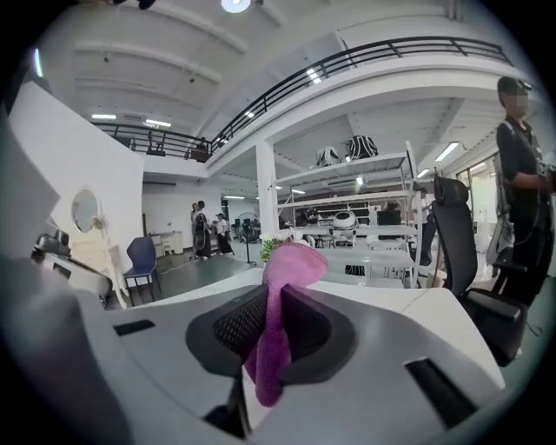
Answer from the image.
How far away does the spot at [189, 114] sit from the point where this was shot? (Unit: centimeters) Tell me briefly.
The estimated depth of the spot at [189, 114] from the camera is 438.1 cm.

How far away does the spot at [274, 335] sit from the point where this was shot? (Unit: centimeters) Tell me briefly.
The estimated depth of the spot at [274, 335] from the camera is 8.6 cm.

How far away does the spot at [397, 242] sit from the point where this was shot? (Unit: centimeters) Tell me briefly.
The estimated depth of the spot at [397, 242] from the camera is 156.8 cm.

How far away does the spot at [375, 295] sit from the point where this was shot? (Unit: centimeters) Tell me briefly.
The estimated depth of the spot at [375, 295] from the camera is 26.6 cm.

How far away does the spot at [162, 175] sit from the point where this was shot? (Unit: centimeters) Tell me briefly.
The estimated depth of the spot at [162, 175] from the camera is 290.3 cm.

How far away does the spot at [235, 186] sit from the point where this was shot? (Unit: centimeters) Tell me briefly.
The estimated depth of the spot at [235, 186] from the camera is 518.1 cm.

